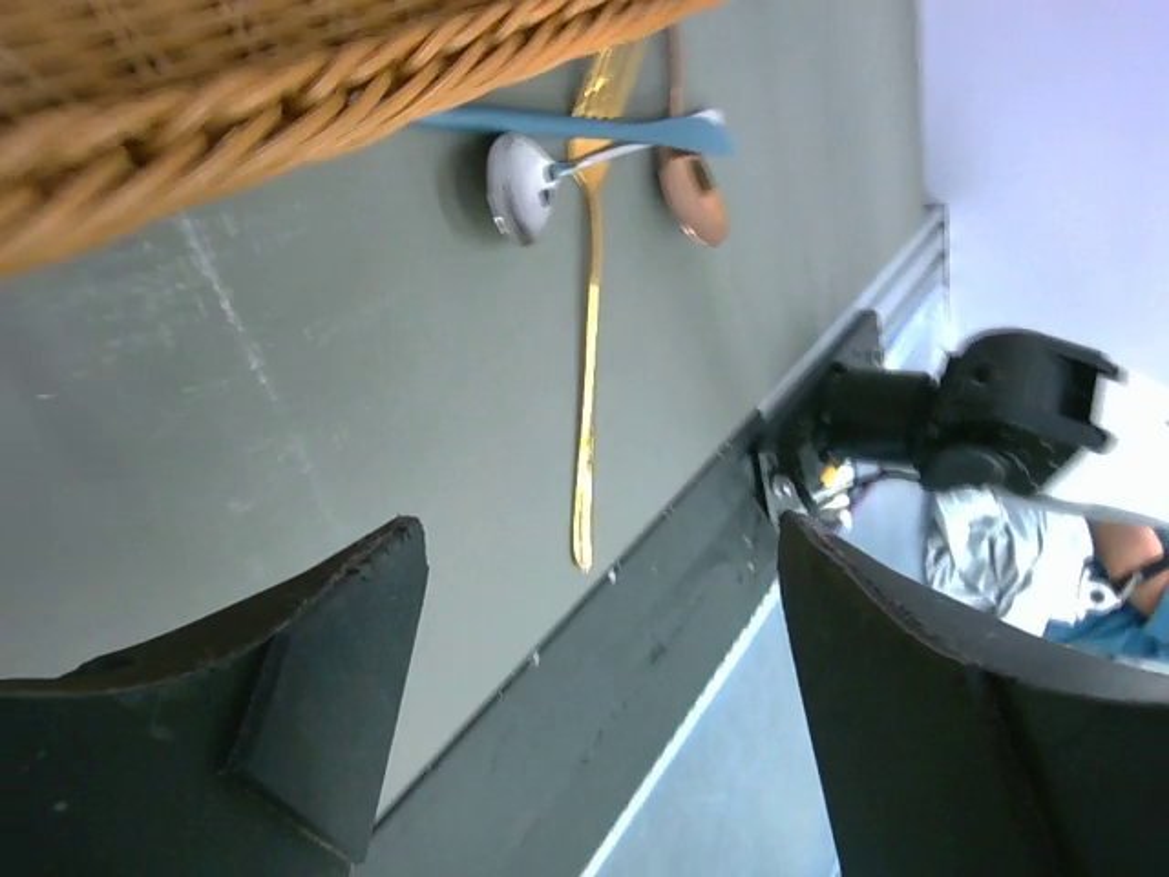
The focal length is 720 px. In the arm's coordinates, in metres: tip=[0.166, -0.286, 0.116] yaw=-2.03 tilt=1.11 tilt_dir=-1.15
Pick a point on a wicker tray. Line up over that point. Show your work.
Wicker tray: at (148, 108)
Where the gripper would land: (341, 483)
Offset right in the image ~ -0.069 m
Offset up in the image ~ 0.075 m
Image right, in the arm's axes = (cos(yaw), sin(yaw)) = (cos(-2.03), sin(-2.03)) = (-0.443, -0.896)
Image up, in the arm's axes = (-sin(yaw), cos(yaw)) = (0.896, -0.443)
Move = offset right * image right + offset up * image up = -0.069 * (-0.443, -0.896) + 0.075 * (0.896, -0.443) = (0.098, 0.029) m
Goal = tip + move = (0.166, -0.286) + (0.098, 0.029) = (0.264, -0.257) m
Distance to move = sqrt(0.098**2 + 0.029**2) = 0.102 m
Already lined up (within 0.02 m)? 0.102 >= 0.02, so no
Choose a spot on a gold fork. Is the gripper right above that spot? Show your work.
Gold fork: at (603, 99)
Where the gripper would land: (341, 483)
Offset right in the image ~ 0.109 m
Offset up in the image ~ 0.135 m
Image right, in the arm's axes = (cos(yaw), sin(yaw)) = (cos(-2.03), sin(-2.03)) = (-0.443, -0.896)
Image up, in the arm's axes = (-sin(yaw), cos(yaw)) = (0.896, -0.443)
Move = offset right * image right + offset up * image up = 0.109 * (-0.443, -0.896) + 0.135 * (0.896, -0.443) = (0.073, -0.157) m
Goal = tip + move = (0.166, -0.286) + (0.073, -0.157) = (0.239, -0.443) m
Distance to move = sqrt(0.073**2 + (-0.157)**2) = 0.173 m
Lined up (within 0.02 m)? 0.173 >= 0.02, so no
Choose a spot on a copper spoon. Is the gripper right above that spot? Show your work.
Copper spoon: at (691, 192)
Where the gripper would land: (341, 483)
Offset right in the image ~ 0.157 m
Offset up in the image ~ 0.107 m
Image right, in the arm's axes = (cos(yaw), sin(yaw)) = (cos(-2.03), sin(-2.03)) = (-0.443, -0.896)
Image up, in the arm's axes = (-sin(yaw), cos(yaw)) = (0.896, -0.443)
Move = offset right * image right + offset up * image up = 0.157 * (-0.443, -0.896) + 0.107 * (0.896, -0.443) = (0.026, -0.188) m
Goal = tip + move = (0.166, -0.286) + (0.026, -0.188) = (0.192, -0.474) m
Distance to move = sqrt(0.026**2 + (-0.188)**2) = 0.190 m
Lined up (within 0.02 m)? 0.190 >= 0.02, so no
